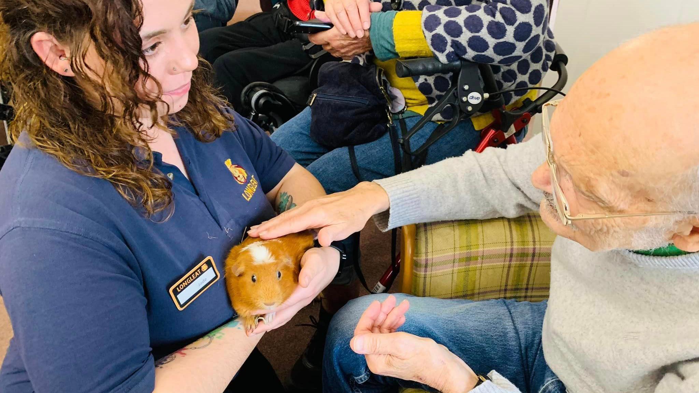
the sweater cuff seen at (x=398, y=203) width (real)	8.9 centimetres
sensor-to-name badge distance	73.8 centimetres
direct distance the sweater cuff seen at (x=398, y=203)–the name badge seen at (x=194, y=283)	34.6 centimetres
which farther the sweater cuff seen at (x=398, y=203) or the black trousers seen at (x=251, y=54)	The black trousers
